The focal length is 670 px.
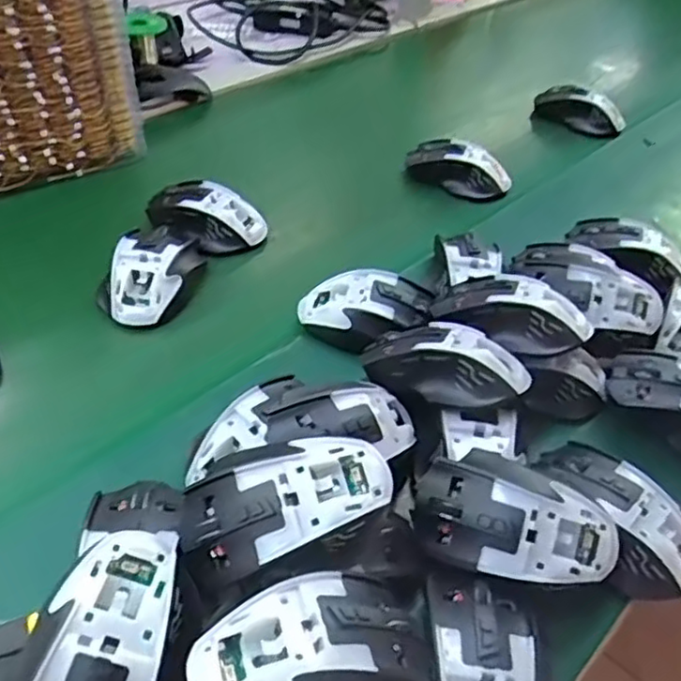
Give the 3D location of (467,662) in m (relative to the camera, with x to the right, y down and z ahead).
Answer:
(0.064, 0.162, 0.335)

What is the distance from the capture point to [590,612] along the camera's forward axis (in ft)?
1.32

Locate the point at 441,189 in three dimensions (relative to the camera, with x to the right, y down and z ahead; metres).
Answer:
(0.115, -0.173, 0.761)

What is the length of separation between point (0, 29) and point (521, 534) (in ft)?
1.94

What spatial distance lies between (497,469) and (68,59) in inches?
21.56

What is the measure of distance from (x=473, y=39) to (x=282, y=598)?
148.8 centimetres

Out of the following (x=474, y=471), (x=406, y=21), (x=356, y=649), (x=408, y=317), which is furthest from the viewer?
(x=406, y=21)

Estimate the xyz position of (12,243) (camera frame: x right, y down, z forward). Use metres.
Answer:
(-0.359, -0.106, 0.728)

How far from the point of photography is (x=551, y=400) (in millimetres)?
502

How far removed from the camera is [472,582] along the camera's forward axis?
0.38 metres

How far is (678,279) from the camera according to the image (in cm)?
61.7

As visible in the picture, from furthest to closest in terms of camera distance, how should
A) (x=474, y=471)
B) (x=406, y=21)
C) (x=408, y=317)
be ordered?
1. (x=406, y=21)
2. (x=408, y=317)
3. (x=474, y=471)

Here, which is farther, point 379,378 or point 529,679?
point 379,378

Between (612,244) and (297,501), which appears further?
(612,244)

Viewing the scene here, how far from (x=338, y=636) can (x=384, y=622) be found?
28 mm

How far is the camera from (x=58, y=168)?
69.1 centimetres

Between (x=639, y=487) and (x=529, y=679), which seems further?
(x=639, y=487)

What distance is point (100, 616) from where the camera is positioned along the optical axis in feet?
1.02

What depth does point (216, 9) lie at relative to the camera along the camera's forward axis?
109.2cm

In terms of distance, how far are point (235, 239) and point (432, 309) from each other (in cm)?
21.0

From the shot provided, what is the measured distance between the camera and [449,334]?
0.47 metres

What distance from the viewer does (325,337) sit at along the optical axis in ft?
1.77

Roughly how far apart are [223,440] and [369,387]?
0.10 m
